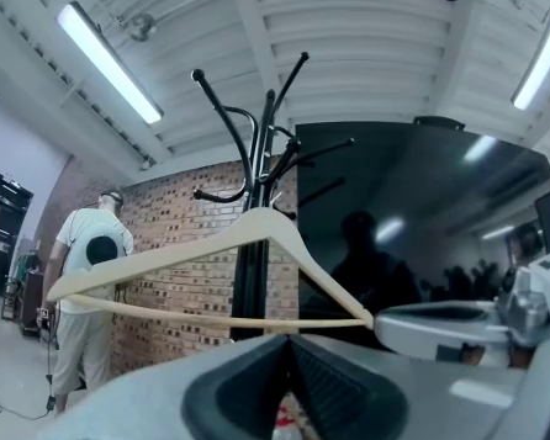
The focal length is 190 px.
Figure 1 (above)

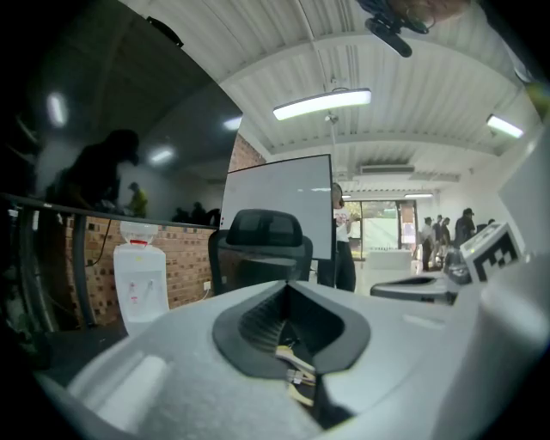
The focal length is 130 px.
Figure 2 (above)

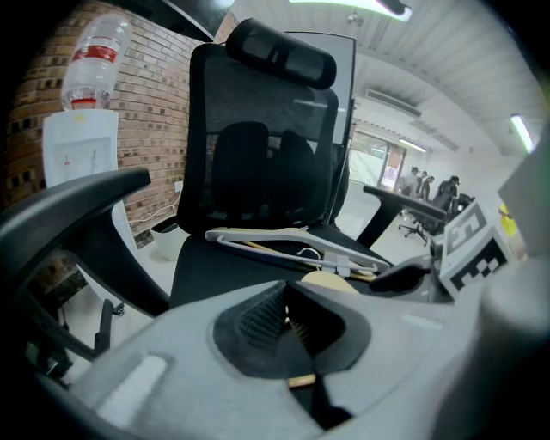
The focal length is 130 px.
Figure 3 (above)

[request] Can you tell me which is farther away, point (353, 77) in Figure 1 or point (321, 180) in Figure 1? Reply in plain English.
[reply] Point (353, 77) in Figure 1, it's more distant.
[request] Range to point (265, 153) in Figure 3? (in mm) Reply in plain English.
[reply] 319 mm from the camera.
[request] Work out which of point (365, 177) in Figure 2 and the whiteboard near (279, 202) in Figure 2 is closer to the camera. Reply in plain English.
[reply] Pretty sure it's the whiteboard near (279, 202) in Figure 2.
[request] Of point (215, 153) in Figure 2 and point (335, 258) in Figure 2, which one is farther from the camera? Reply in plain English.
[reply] Point (335, 258) in Figure 2.
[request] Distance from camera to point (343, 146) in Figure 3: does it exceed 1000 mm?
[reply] No.
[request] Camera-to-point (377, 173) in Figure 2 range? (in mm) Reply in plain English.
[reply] Roughly 2606 mm.
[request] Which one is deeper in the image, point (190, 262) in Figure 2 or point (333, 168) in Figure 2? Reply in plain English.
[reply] Looks like point (333, 168) in Figure 2.
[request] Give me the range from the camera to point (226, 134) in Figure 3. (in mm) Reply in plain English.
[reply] Approximately 263 mm.
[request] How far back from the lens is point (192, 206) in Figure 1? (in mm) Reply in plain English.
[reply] Looks like 1537 mm.
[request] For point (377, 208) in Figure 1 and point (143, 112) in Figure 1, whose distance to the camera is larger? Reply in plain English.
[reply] It would be point (143, 112) in Figure 1.
